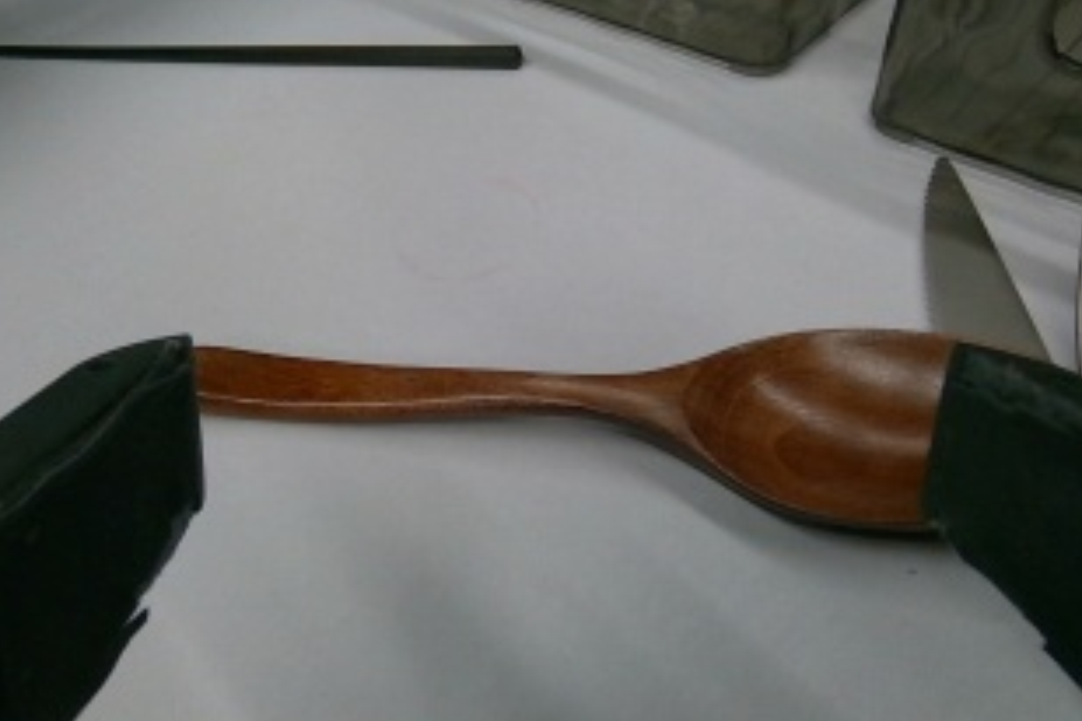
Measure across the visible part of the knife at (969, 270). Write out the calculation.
Physical size ≈ 1.9 cm
Edge pixels: (924, 293), (999, 255)
Apparent size = √((999 − 924)² + (293 − 255)²) = 84 px
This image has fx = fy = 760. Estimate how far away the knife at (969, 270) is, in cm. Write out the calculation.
Distance = focal length × physical size / apparent size = 760 × 1.9 / 84 = 17.2 cm
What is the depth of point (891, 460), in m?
0.127
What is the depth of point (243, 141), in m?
0.252
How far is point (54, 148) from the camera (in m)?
0.270
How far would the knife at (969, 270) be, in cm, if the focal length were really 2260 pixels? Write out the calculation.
Distance = focal length × physical size / apparent size = 2260 × 1.9 / 84 = 51.1 cm
